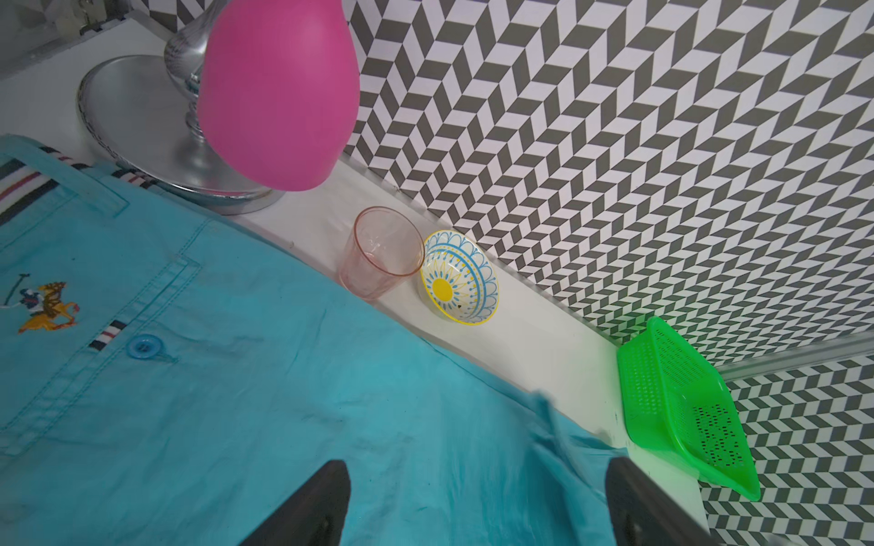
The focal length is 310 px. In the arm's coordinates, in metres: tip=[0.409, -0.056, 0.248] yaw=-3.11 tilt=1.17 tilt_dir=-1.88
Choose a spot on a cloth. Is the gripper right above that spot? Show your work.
Cloth: at (159, 450)
Going straight down, the gripper lands at: (275, 484)
Error right in the picture ≈ -0.081 m
Error up in the picture ≈ 0.018 m
Picture right, in the arm's axes = (cos(yaw), sin(yaw)) = (cos(-3.11), sin(-3.11)) = (-1.000, -0.032)
Picture up, in the arm's axes = (-sin(yaw), cos(yaw)) = (0.032, -1.000)
Move = error right * picture right + error up * picture up = -0.081 * (-1.000, -0.032) + 0.018 * (0.032, -1.000) = (0.082, -0.015) m
New position = tip + move = (0.409, -0.056) + (0.082, -0.015) = (0.491, -0.071) m
Distance to move = sqrt(0.082^2 + (-0.015)^2) = 0.083 m
Lined up (within 0.02 m)? 0.083 >= 0.02, so no
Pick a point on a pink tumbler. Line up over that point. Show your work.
Pink tumbler: at (277, 103)
Going straight down, the gripper lands at: (275, 484)
Error right in the picture ≈ -0.089 m
Error up in the picture ≈ 0.169 m
Picture right, in the arm's axes = (cos(yaw), sin(yaw)) = (cos(-3.11), sin(-3.11)) = (-1.000, -0.032)
Picture up, in the arm's axes = (-sin(yaw), cos(yaw)) = (0.032, -1.000)
Move = error right * picture right + error up * picture up = -0.089 * (-1.000, -0.032) + 0.169 * (0.032, -1.000) = (0.094, -0.166) m
New position = tip + move = (0.409, -0.056) + (0.094, -0.166) = (0.503, -0.222) m
Distance to move = sqrt(0.094^2 + (-0.166)^2) = 0.191 m
Lined up already (within 0.02 m)? 0.191 >= 0.02, so no
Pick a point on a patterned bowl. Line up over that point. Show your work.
Patterned bowl: at (459, 281)
Going straight down, the gripper lands at: (275, 484)
Error right in the picture ≈ 0.176 m
Error up in the picture ≈ 0.247 m
Picture right, in the arm's axes = (cos(yaw), sin(yaw)) = (cos(-3.11), sin(-3.11)) = (-1.000, -0.032)
Picture up, in the arm's axes = (-sin(yaw), cos(yaw)) = (0.032, -1.000)
Move = error right * picture right + error up * picture up = 0.176 * (-1.000, -0.032) + 0.247 * (0.032, -1.000) = (-0.168, -0.253) m
New position = tip + move = (0.409, -0.056) + (-0.168, -0.253) = (0.241, -0.309) m
Distance to move = sqrt((-0.168)^2 + (-0.253)^2) = 0.304 m
Lined up already (within 0.02 m)? 0.304 >= 0.02, so no
